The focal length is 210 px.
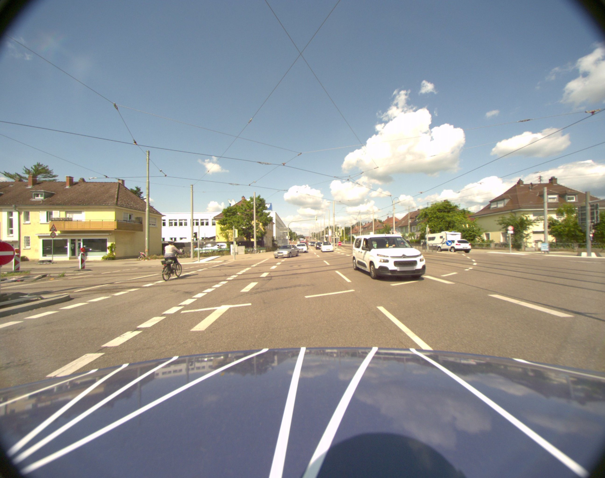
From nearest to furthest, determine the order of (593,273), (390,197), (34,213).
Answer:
(593,273) < (390,197) < (34,213)

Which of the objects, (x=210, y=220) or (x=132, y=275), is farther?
(x=210, y=220)

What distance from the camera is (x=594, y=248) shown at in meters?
25.6

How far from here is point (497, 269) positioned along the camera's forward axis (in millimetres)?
11411

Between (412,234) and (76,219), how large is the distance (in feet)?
201

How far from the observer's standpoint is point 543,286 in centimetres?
750

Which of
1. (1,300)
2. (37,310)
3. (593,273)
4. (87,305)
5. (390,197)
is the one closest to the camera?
(37,310)

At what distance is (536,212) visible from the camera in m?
31.9

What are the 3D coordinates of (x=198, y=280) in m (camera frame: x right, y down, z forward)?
(-4.92, 1.83, 9.89)

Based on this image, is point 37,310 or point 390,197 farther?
point 390,197

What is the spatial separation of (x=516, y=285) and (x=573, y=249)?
3238 cm

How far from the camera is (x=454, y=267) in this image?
1261 cm

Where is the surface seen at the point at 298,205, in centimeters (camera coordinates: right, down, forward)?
(-75, -483, 2854)

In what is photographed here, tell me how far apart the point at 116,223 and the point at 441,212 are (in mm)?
54121

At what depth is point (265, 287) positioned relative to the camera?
26.0 ft

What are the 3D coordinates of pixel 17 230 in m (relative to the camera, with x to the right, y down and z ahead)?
(-32.74, -1.19, 24.33)

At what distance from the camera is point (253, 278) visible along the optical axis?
400 inches

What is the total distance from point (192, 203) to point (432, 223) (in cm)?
4491

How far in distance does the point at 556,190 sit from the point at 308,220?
4050cm

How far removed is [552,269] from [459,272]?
5.53m

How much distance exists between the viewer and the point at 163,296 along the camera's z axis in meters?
7.05

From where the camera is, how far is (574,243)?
87.4ft

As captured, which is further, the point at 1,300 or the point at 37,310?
the point at 1,300
